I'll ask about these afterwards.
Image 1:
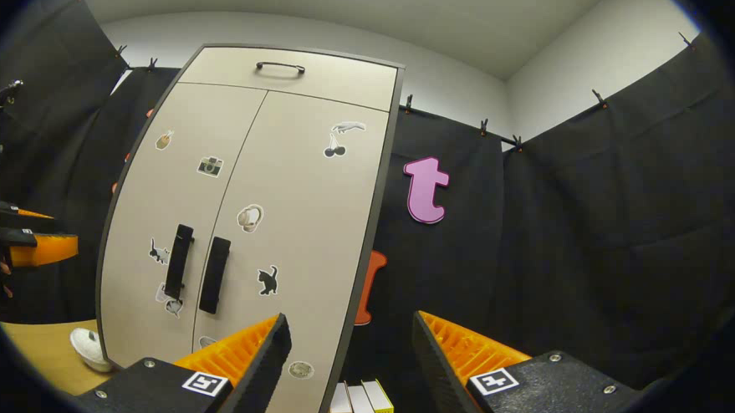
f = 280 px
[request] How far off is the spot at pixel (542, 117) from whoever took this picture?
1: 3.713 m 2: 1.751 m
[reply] 2
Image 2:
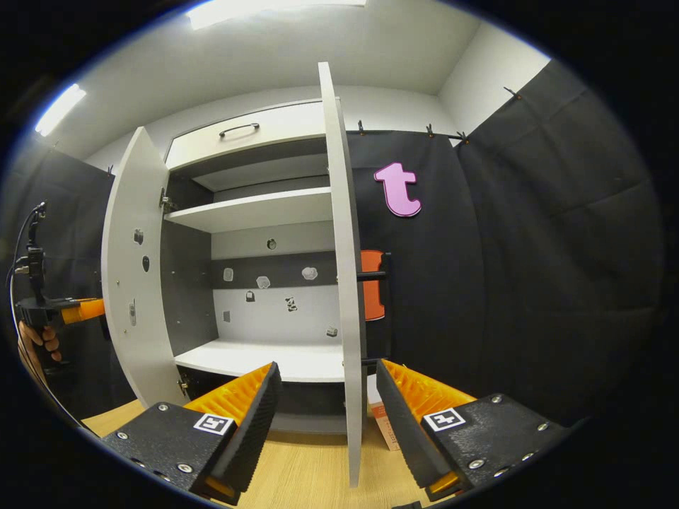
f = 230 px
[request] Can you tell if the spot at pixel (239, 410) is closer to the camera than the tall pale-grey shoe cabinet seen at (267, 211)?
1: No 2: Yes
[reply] 2
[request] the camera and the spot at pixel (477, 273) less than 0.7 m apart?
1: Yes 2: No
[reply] 2
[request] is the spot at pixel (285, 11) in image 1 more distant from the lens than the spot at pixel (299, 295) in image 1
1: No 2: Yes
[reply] 2
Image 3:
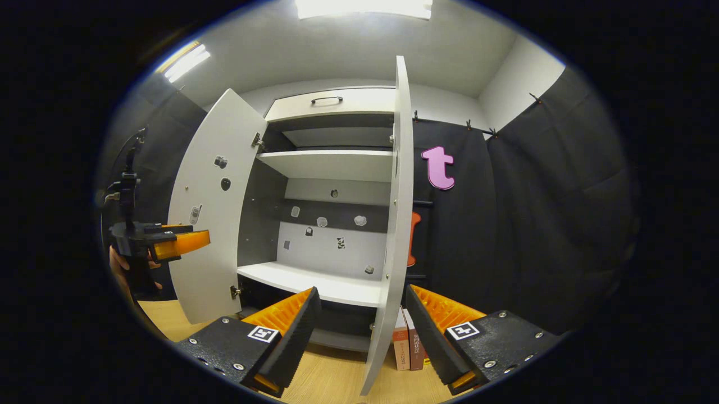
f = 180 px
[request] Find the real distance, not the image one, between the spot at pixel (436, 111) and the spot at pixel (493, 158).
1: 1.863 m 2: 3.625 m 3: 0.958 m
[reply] 3
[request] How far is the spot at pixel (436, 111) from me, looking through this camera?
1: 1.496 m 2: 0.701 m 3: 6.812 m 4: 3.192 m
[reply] 1
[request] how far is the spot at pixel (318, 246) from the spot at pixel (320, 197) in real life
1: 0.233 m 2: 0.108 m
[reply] 1
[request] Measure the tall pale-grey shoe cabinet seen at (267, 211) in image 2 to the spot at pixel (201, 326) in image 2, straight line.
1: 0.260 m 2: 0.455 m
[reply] 2
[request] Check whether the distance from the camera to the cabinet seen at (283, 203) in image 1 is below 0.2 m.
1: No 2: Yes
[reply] 1
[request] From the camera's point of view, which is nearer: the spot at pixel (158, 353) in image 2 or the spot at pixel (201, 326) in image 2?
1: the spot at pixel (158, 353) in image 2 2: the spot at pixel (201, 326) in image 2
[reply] 1
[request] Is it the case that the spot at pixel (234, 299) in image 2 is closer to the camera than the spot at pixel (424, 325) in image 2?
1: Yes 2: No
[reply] 1
